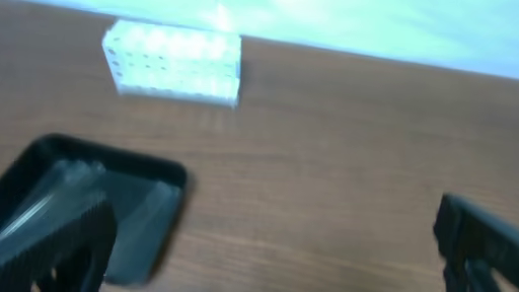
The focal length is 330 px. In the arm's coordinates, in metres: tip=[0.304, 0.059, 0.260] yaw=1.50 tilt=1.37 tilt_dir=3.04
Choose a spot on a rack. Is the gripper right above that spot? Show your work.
Rack: pixel (172, 60)
Going straight down, the gripper lands: below the picture
Offset right in the picture ≈ -0.135 m
Offset up in the picture ≈ 0.300 m
Picture right, in the arm's axes = (cos(yaw), sin(yaw)) = (cos(1.50), sin(1.50)) = (0.071, 0.997)
Picture up, in the arm's axes = (-sin(yaw), cos(yaw)) = (-0.997, 0.071)
Move = offset right * picture right + offset up * picture up = -0.135 * (0.071, 0.997) + 0.300 * (-0.997, 0.071) = (-0.309, -0.113) m
Target = tip + move = (0.304, 0.059) + (-0.309, -0.113) = (-0.005, -0.054) m
Length of the move = sqrt((-0.309)^2 + (-0.113)^2) = 0.329 m
Lined up (within 0.02 m)? 0.329 >= 0.02, so no
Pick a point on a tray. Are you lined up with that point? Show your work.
Tray: pixel (74, 193)
Going straight down, the gripper lands: below the picture
Offset right in the picture ≈ -0.210 m
Offset up in the picture ≈ 0.133 m
Picture right, in the arm's axes = (cos(yaw), sin(yaw)) = (cos(1.50), sin(1.50)) = (0.071, 0.997)
Picture up, in the arm's axes = (-sin(yaw), cos(yaw)) = (-0.997, 0.071)
Move = offset right * picture right + offset up * picture up = -0.210 * (0.071, 0.997) + 0.133 * (-0.997, 0.071) = (-0.148, -0.200) m
Target = tip + move = (0.304, 0.059) + (-0.148, -0.200) = (0.156, -0.141) m
Length of the move = sqrt((-0.148)^2 + (-0.200)^2) = 0.249 m
Lined up (within 0.02 m)? 0.249 >= 0.02, so no
